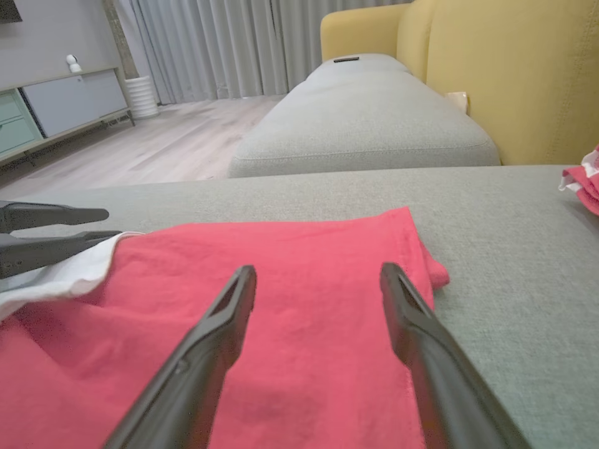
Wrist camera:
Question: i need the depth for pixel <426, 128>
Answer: 61.1 cm.

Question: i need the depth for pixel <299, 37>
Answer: 341.9 cm.

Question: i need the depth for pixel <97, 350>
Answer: 15.9 cm.

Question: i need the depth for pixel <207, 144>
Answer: 209.5 cm.

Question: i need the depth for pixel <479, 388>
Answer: 5.6 cm.

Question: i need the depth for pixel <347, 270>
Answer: 19.2 cm.

